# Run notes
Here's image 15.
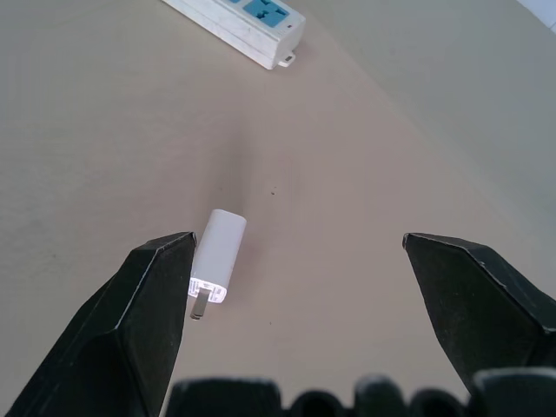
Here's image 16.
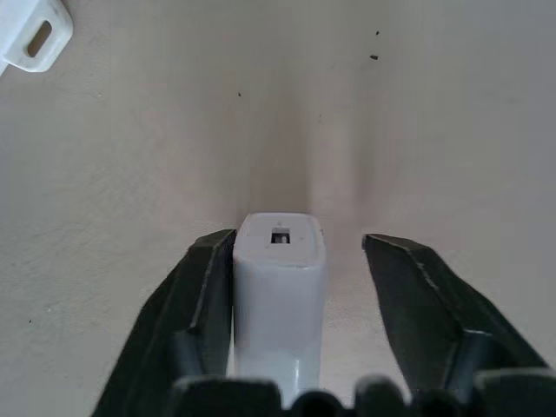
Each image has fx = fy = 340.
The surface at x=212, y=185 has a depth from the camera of 11cm.
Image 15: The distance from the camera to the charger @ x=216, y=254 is 21cm.
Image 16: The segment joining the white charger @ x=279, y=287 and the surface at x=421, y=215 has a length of 6cm.
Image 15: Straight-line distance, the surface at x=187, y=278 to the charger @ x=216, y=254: 11cm.
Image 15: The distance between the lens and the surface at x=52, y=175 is 22cm.
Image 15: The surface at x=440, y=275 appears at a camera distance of 8cm.
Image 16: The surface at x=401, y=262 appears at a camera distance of 8cm.
